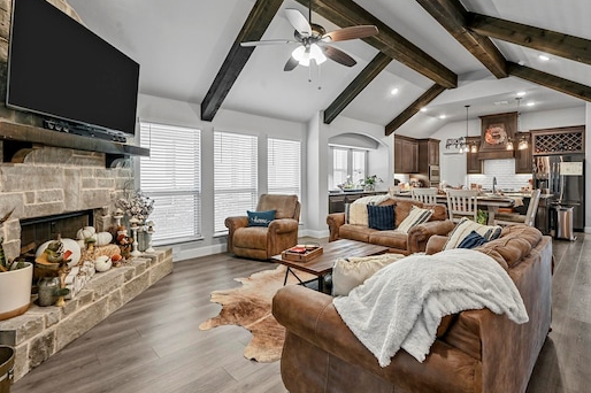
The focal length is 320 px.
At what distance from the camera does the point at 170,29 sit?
12.4 ft

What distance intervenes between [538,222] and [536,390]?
5808mm

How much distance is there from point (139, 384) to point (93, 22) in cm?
356

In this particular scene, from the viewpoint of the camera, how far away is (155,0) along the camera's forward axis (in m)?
3.39

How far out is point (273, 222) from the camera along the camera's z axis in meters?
5.02

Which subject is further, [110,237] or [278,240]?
[278,240]

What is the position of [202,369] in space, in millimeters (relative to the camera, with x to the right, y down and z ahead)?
(-642, 1196, 2336)

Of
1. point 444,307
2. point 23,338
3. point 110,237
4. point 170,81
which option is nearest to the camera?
point 444,307

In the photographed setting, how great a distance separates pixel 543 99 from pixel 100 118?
8535mm

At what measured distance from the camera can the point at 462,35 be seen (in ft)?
13.6

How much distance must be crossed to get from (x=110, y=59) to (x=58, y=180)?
1327 millimetres

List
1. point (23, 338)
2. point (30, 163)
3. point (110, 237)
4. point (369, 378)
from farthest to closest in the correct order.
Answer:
point (110, 237) → point (30, 163) → point (23, 338) → point (369, 378)

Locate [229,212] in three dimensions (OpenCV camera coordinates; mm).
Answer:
(-1187, 264, 5880)

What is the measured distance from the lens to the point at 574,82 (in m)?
5.47

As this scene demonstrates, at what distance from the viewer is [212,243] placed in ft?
18.2

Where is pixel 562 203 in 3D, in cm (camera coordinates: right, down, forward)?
(600, 15, 722)

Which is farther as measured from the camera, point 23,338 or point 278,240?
point 278,240

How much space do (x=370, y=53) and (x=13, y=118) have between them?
5044 mm

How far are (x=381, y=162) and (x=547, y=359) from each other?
670 cm

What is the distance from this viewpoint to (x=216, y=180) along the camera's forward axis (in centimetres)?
565

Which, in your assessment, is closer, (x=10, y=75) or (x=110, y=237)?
(x=10, y=75)

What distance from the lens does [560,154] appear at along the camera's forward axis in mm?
7570

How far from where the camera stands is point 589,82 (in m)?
5.12
